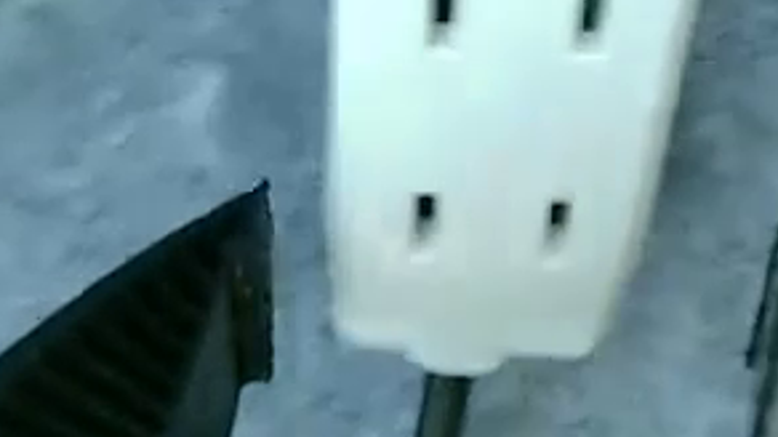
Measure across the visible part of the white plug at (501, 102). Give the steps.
Actual size ≈ 2.9 cm
Endpoints: (331, 94), (672, 110)
Size in pixels = √((672 - 331)² + (110 - 94)²) = 341 px
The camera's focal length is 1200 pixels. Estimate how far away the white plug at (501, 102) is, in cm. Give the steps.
Distance from the camera = focal length · actual size / size in pixels = 1200 · 2.9 / 341 = 10.2 cm
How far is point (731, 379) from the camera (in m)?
0.154
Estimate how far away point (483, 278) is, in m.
0.113
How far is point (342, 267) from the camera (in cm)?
11.4
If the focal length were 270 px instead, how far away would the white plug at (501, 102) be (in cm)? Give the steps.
Distance from the camera = focal length · actual size / size in pixels = 270 · 2.9 / 341 = 2.3 cm
